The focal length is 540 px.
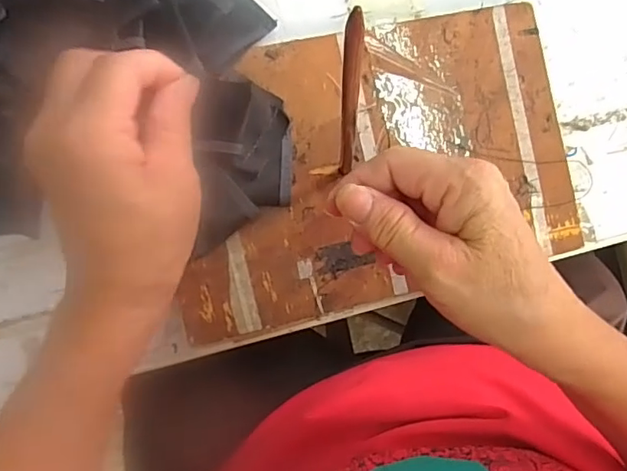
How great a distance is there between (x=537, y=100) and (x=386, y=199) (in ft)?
0.64

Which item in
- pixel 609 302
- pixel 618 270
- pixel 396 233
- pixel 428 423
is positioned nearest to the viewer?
pixel 396 233

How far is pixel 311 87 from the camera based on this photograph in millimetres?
358

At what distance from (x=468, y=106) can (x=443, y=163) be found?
0.16 metres

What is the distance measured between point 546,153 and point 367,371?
0.632 ft

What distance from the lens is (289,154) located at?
350 mm

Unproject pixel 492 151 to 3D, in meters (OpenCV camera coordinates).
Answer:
(0.123, -0.058, 0.353)

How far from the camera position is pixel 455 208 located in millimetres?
208

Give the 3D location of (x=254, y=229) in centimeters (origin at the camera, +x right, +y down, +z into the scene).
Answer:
(-3.5, -0.4, 35.7)

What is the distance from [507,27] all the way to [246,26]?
0.17m

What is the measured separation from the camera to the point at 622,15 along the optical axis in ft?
1.19

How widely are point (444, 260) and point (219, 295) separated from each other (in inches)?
7.39

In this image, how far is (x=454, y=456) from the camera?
0.27 metres

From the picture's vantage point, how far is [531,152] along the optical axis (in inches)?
13.89

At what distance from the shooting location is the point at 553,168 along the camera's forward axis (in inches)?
13.87

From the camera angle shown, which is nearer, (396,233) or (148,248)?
(396,233)

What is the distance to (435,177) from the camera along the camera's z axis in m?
0.21

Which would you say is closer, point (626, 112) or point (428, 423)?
point (428, 423)

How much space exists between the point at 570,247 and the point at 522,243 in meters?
0.18

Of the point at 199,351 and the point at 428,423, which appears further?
the point at 199,351

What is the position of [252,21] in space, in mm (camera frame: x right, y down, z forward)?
(-37, -138, 359)

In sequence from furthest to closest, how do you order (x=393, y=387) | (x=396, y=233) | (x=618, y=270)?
(x=618, y=270)
(x=393, y=387)
(x=396, y=233)

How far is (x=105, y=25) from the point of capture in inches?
13.54
